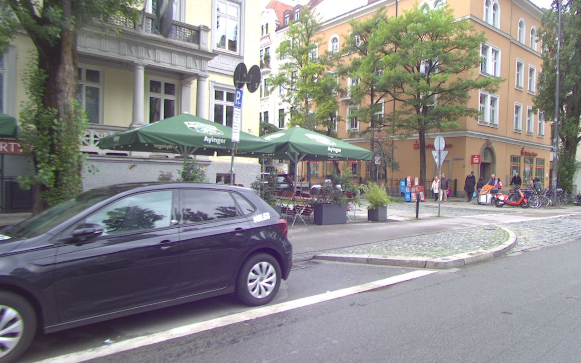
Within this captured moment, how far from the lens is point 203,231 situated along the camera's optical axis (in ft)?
14.2

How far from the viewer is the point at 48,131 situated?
25.5 feet

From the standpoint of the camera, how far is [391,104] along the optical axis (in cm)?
3516

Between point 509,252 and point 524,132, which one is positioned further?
point 524,132

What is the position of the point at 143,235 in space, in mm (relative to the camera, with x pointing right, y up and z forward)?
(-1419, -503, 3955)

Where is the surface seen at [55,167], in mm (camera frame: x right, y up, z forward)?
(-4396, 248, 7703)

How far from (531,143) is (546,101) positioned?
9769mm

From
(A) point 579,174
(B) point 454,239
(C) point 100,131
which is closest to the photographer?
(B) point 454,239

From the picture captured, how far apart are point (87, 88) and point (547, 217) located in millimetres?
17822

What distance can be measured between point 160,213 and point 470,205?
69.7ft

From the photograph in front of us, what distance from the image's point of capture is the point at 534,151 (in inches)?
1444

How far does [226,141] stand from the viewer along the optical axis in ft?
31.6

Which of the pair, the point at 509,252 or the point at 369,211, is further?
the point at 369,211

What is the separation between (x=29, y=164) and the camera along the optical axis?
7647 mm

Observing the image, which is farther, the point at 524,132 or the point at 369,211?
the point at 524,132

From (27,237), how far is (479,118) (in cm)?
3202

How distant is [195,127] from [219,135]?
0.62 m

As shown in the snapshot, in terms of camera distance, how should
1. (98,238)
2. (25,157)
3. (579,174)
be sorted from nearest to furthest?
(98,238) < (25,157) < (579,174)

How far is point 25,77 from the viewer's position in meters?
7.74

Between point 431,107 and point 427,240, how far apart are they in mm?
20347

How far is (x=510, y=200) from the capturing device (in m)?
21.4

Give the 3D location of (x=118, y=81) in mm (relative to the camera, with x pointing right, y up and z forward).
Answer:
(-6184, 3466, 14701)

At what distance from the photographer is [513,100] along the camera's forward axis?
34.1m
